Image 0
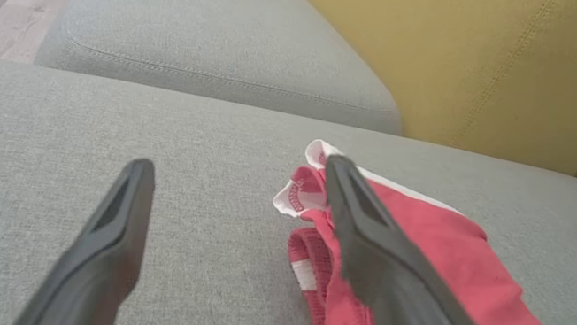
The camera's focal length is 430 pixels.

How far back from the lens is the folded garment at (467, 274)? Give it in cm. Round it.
25
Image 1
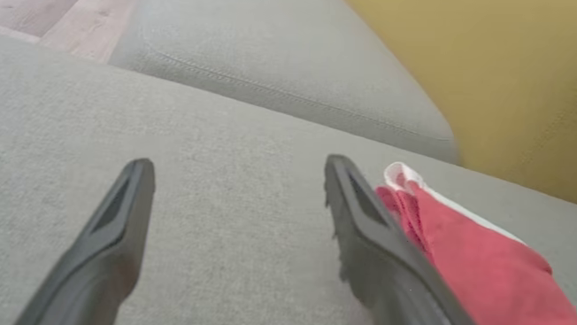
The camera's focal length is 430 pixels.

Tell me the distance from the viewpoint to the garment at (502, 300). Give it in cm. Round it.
25
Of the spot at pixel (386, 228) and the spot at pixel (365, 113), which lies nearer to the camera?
spot at pixel (386, 228)
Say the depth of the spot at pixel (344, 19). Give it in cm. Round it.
98
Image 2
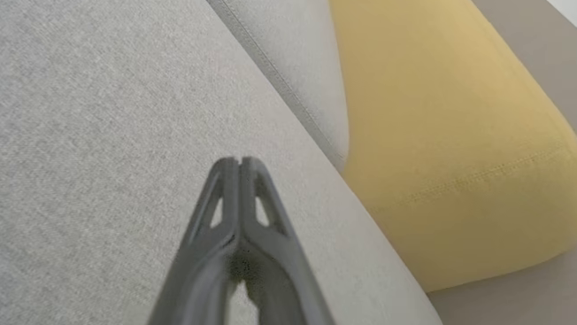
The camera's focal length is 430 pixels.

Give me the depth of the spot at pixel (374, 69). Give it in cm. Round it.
101
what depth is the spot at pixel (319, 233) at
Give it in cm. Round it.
37
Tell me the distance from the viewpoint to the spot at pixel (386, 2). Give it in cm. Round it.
119
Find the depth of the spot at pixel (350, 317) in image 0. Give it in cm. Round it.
19
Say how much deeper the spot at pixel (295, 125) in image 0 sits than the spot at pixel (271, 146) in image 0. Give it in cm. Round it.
7
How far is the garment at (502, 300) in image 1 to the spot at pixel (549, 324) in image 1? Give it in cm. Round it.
3
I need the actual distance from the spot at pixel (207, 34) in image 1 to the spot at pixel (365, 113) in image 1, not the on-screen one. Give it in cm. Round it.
26
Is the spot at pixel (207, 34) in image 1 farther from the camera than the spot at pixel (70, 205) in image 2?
Yes
